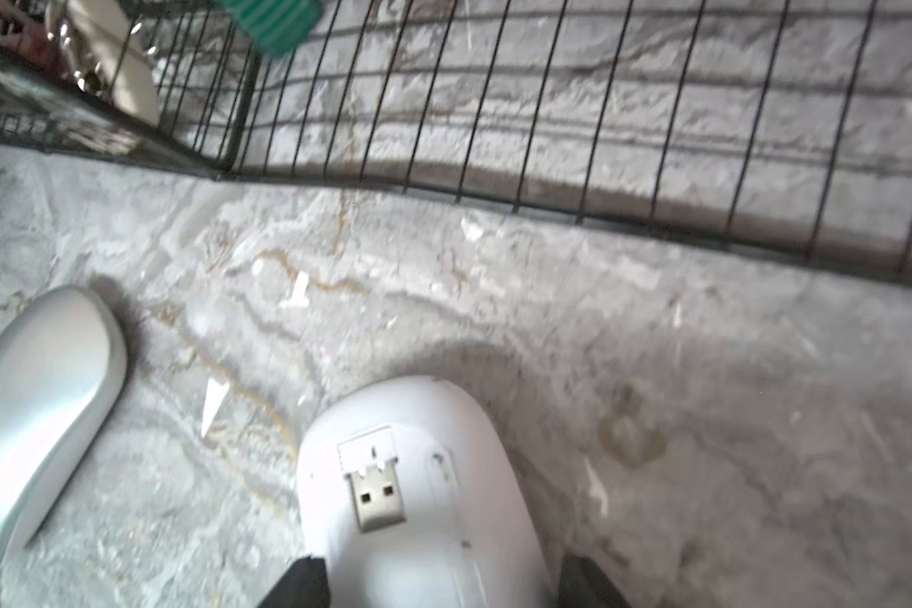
Turn this picture through a half turn: is the silver mouse then on the right or left of it? Right.
Does the silver mouse lie within pixel columns width / 2 to width? No.
